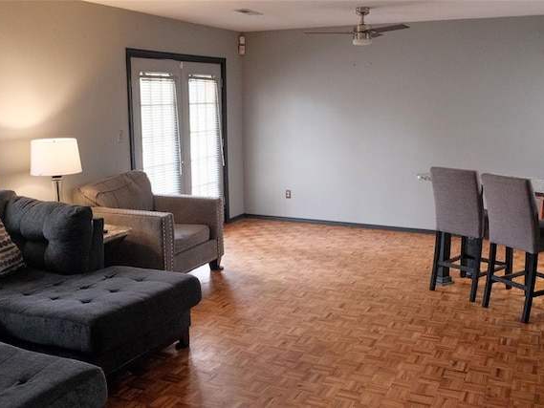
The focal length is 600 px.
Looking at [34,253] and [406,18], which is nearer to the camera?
[34,253]

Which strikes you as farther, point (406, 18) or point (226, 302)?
point (406, 18)

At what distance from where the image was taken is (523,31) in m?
5.86

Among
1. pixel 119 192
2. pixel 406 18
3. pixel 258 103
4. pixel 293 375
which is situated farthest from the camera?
pixel 258 103

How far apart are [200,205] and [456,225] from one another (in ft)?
6.68

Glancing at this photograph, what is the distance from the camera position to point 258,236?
6452 millimetres

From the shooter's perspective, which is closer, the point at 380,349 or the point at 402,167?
the point at 380,349

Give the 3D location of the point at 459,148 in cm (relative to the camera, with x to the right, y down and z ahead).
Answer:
(195, -58, 629)

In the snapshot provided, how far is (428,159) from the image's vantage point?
6427 millimetres

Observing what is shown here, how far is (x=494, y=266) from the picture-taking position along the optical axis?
443 cm

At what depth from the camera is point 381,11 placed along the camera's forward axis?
217 inches

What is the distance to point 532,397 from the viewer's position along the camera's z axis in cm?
292

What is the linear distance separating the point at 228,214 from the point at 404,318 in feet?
11.4

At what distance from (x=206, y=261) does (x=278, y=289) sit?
2.29ft

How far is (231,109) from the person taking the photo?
7.02 meters

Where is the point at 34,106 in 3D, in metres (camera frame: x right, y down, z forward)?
(-1.73, -0.71, 4.37)

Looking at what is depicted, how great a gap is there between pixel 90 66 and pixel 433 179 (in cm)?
284

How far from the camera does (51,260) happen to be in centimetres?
348

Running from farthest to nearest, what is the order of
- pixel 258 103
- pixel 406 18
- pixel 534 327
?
1. pixel 258 103
2. pixel 406 18
3. pixel 534 327

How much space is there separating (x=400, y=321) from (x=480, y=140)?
9.70ft

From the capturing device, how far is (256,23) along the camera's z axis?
6.25 metres

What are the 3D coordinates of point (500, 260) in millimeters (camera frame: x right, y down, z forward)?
(2076, 513, 5482)

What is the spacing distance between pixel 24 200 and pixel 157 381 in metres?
1.45
